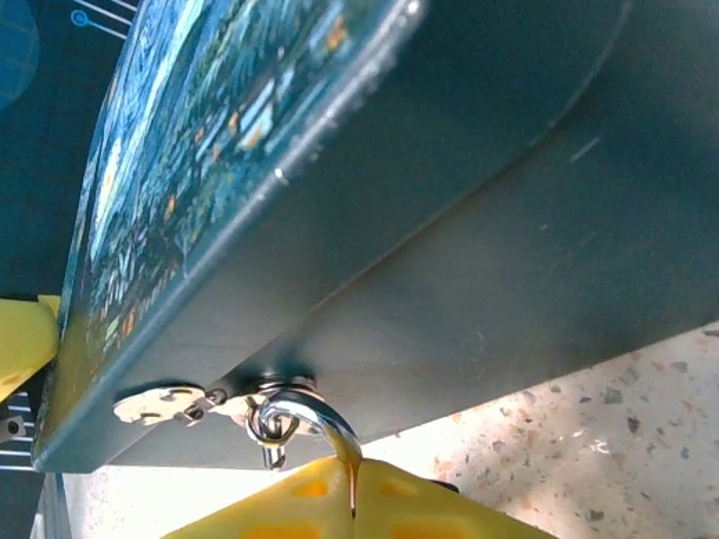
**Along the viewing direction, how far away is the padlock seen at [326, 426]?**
Roughly 3.5 inches from the viewpoint.

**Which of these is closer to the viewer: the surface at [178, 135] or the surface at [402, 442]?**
The surface at [178, 135] is nearer the lens.

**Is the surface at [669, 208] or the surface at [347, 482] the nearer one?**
The surface at [669, 208] is closer.

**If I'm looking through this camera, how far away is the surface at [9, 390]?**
I'd estimate 5.8 inches.

